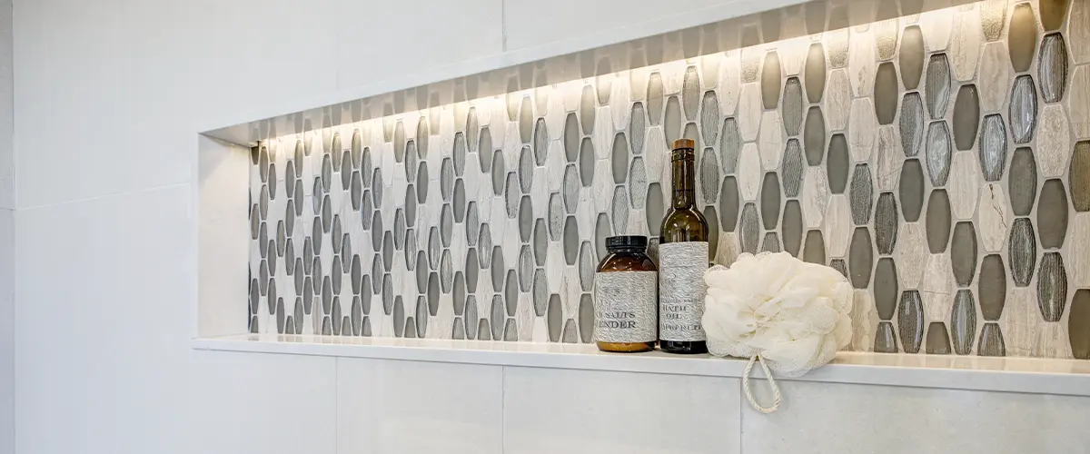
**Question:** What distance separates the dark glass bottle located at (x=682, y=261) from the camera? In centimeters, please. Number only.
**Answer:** 110

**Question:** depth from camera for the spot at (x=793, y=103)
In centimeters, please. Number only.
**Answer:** 115

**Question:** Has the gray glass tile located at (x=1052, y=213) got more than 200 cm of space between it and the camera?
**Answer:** no

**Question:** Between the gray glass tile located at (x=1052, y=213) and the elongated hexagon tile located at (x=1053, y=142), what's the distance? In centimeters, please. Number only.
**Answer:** 8

